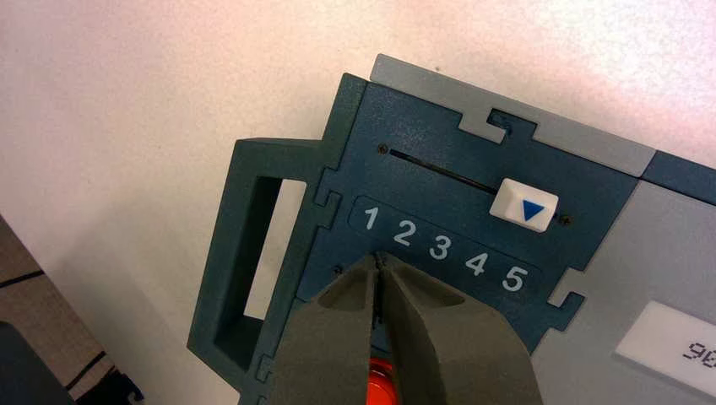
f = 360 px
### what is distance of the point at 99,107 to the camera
278 millimetres

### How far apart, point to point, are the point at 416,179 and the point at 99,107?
272 millimetres

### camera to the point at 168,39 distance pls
250 millimetres

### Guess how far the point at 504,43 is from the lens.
199 millimetres

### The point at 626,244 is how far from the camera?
125 millimetres

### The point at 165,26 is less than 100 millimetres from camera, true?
no

